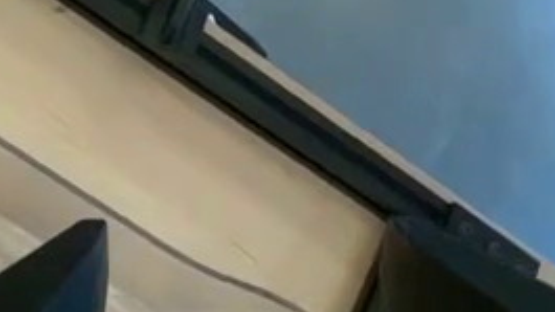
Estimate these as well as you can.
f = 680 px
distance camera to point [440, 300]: 9 centimeters
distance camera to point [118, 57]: 31 centimeters
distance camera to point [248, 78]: 32 centimeters
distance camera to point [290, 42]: 136 centimeters
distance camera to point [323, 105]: 34 centimeters
